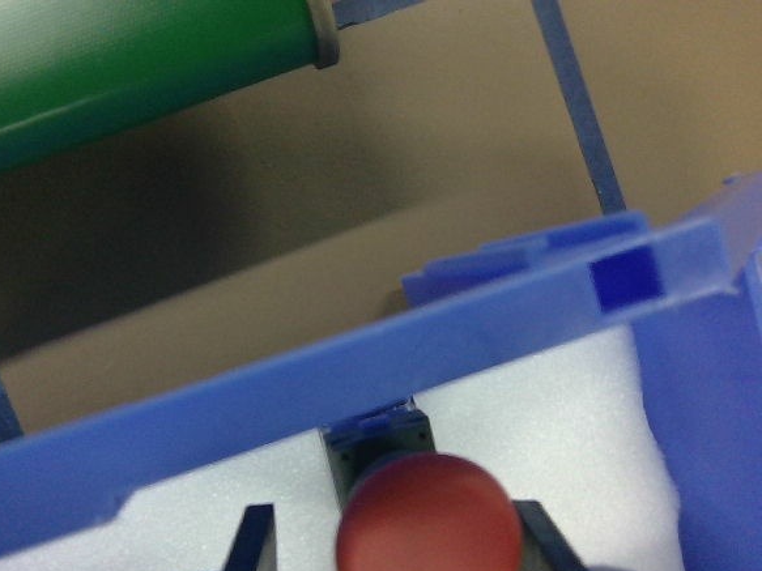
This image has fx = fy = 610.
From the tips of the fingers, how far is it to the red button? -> About 1.7 cm
